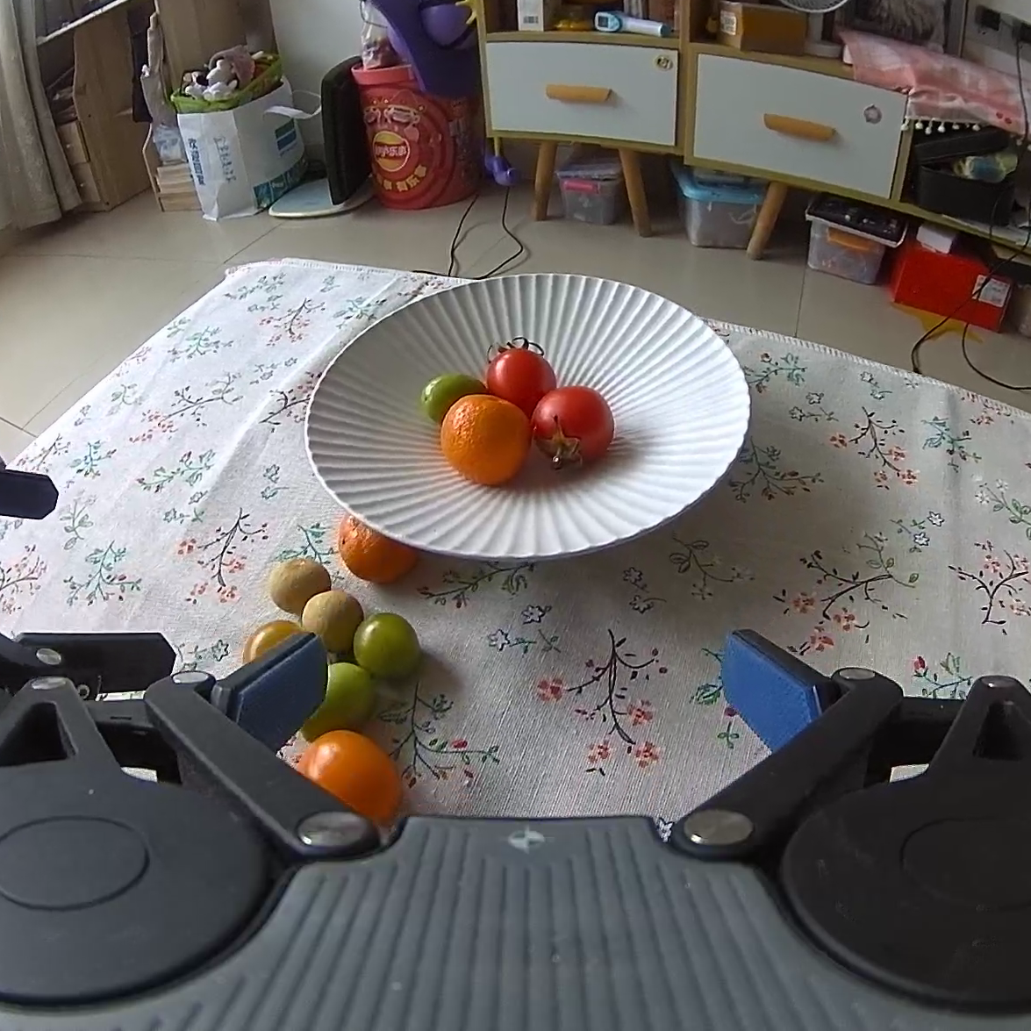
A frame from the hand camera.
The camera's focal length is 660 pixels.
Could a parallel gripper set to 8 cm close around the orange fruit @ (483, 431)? Yes
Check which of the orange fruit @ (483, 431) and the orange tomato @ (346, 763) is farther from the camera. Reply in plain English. The orange fruit is the farther one.
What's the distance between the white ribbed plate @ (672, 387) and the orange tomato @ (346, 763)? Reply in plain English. My estimate is 23.0 cm.
